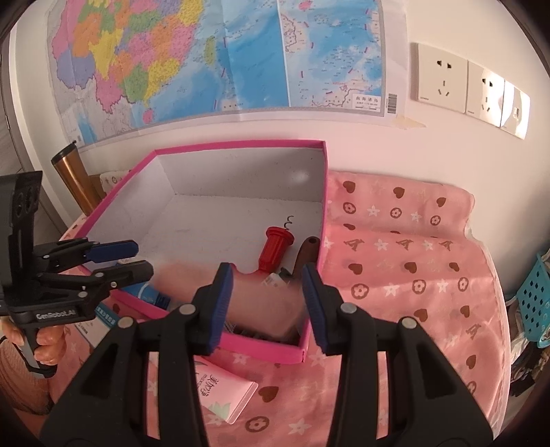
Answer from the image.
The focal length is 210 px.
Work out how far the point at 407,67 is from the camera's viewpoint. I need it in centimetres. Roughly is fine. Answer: approximately 17 centimetres
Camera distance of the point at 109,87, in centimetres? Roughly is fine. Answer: approximately 30 centimetres
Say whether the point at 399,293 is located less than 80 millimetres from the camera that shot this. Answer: no
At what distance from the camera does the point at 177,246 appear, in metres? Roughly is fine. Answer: approximately 0.30 metres
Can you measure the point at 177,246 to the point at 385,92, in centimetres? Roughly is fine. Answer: approximately 37 centimetres
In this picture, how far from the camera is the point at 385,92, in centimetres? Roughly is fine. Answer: approximately 21 centimetres
